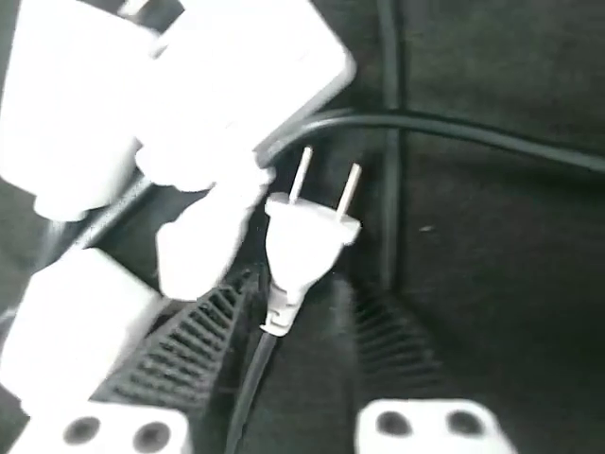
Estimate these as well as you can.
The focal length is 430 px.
the depth at the surface at (x=348, y=182) in inches? Just the number.
4.1
the surface at (x=536, y=209) further from lens than the surface at (x=39, y=407)
Reply YES or NO.
NO
What depth does the camera see the surface at (x=563, y=258) at in inches? Just the number.
3.9
I'd like the distance from the camera to the surface at (x=160, y=164). Give it in inches. Just the number.
3.9
How long would a straight line from the surface at (x=563, y=258) to the surface at (x=87, y=56) be in inches? Just the number.
4.6
What depth would a depth sensor at the camera report for the surface at (x=367, y=14) in inches? Just the number.
3.7
